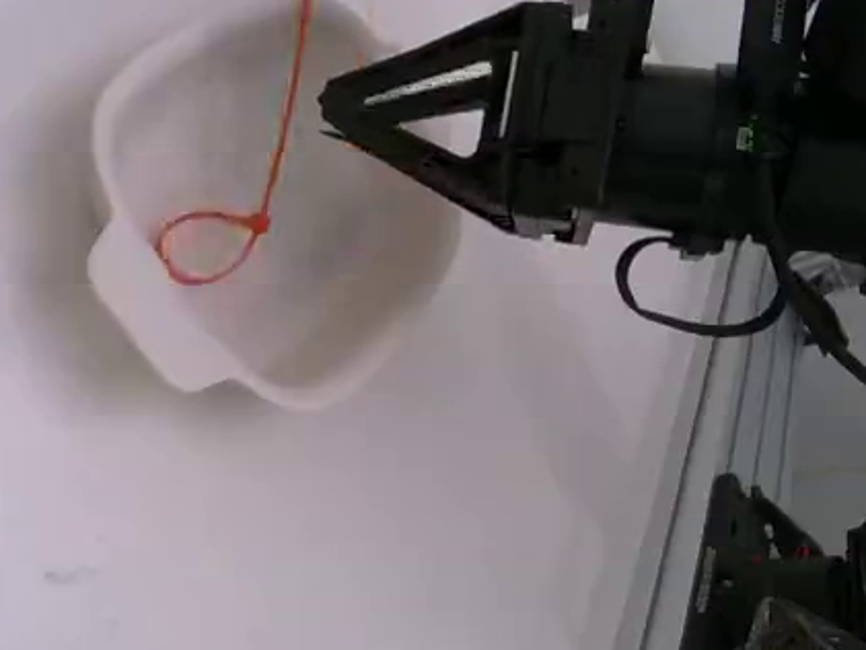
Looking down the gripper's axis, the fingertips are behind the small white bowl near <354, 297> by 27.9cm.
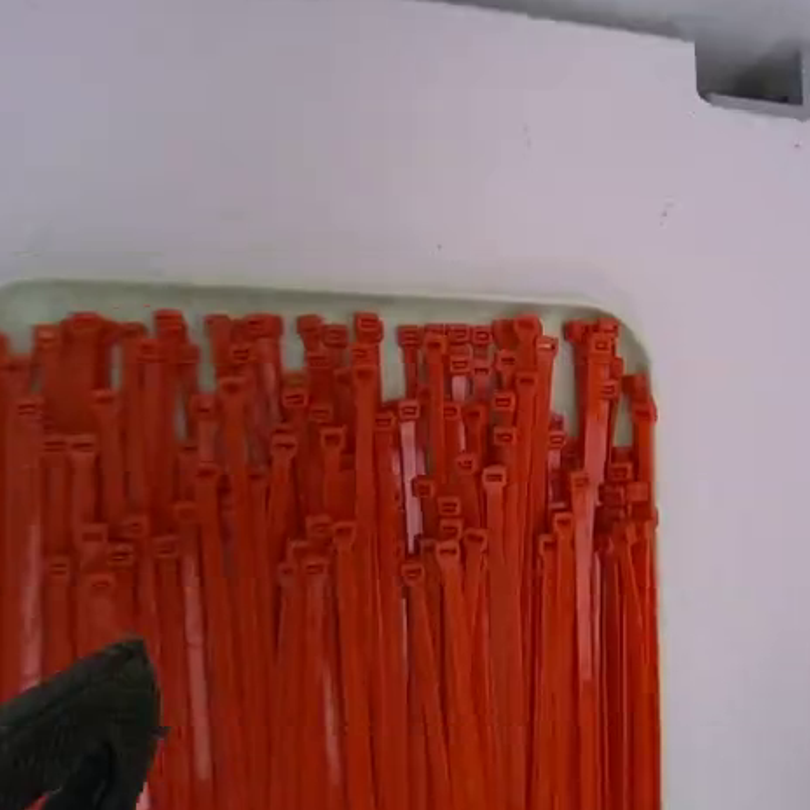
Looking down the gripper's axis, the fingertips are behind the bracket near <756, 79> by 32.8cm.
